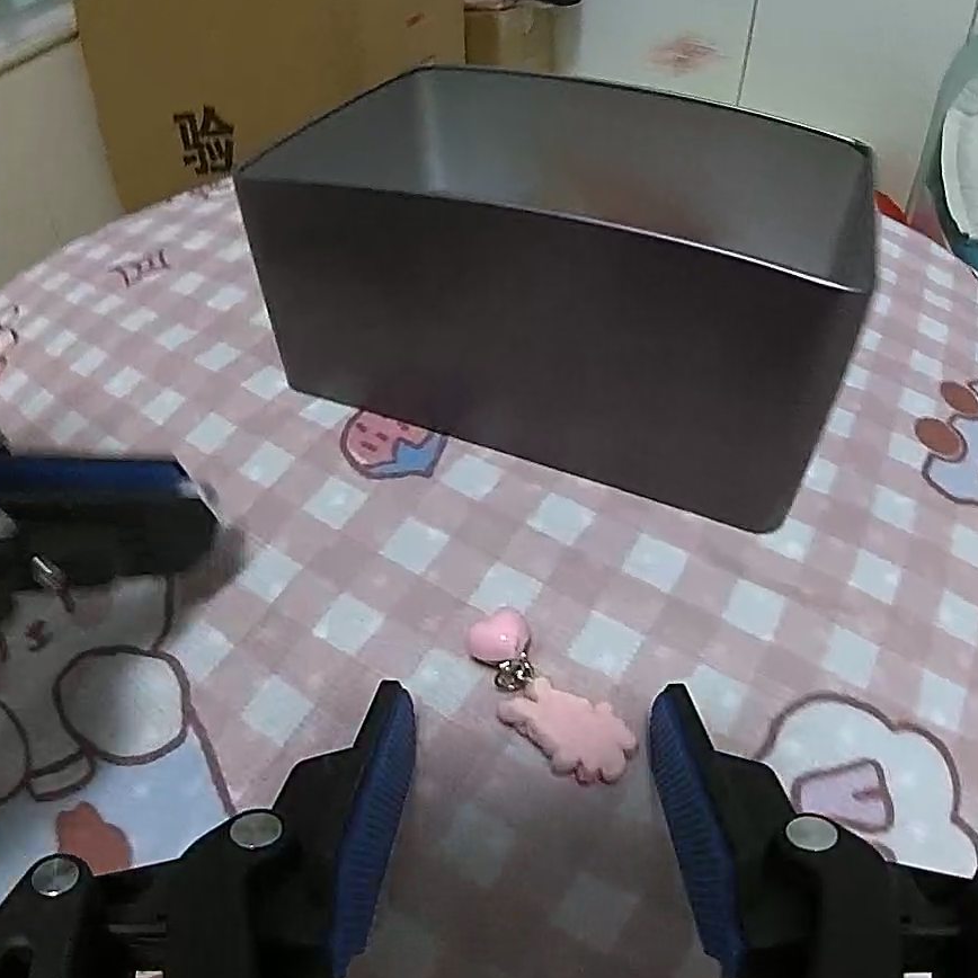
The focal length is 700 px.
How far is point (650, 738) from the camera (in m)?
0.12
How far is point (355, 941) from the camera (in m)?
0.07
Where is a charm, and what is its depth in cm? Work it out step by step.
Location: (584, 741)
Edges: (473, 628), (618, 779)
Apparent size = sqrt((618 - 473)**2 + (779 - 628)**2) = 209 px
Physical size ~ 3.9 cm
Depth = focal length * physical size / apparent size = 700 * 3.9 / 209 = 13.1 cm
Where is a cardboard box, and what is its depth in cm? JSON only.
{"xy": [221, 45], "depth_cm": 60.1}
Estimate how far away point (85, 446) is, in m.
0.17
